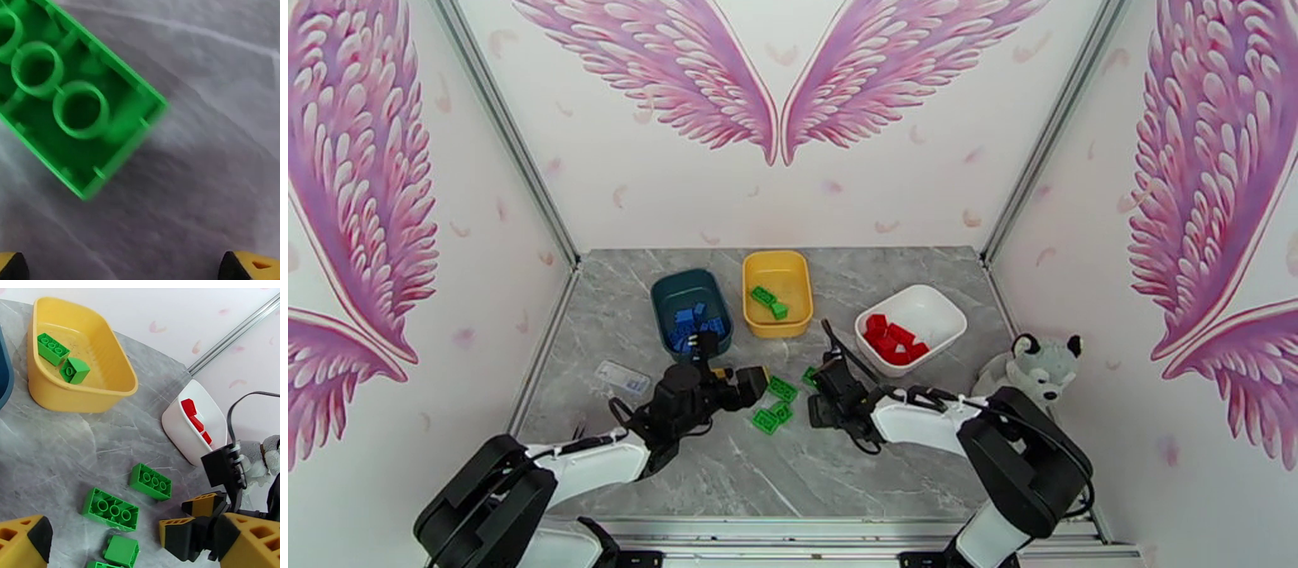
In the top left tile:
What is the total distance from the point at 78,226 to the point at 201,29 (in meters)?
0.076

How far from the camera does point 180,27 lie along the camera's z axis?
0.098 meters

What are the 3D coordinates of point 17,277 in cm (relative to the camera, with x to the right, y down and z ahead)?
(-3.6, 4.2, 8.1)

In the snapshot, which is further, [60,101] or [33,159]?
[33,159]

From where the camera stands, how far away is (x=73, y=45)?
0.079 metres

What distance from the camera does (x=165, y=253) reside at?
97 millimetres

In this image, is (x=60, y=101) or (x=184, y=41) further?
(x=184, y=41)

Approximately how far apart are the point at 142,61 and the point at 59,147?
3.8cm

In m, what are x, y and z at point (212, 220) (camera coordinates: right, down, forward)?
(0.024, 0.027, 0.098)

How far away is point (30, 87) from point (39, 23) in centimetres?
2.3

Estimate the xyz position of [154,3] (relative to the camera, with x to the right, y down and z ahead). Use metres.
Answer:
(0.005, -0.046, 0.098)

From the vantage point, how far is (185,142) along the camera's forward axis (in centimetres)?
9.8

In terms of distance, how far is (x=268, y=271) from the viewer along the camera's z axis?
0.256ft

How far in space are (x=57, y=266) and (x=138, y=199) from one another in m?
0.036

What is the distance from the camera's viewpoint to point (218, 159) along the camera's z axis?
0.098m

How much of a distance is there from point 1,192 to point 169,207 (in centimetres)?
5.5

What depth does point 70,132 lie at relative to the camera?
0.074 meters

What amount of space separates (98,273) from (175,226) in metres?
0.030

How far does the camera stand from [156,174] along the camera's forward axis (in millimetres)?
97

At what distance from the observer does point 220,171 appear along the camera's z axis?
0.322 feet
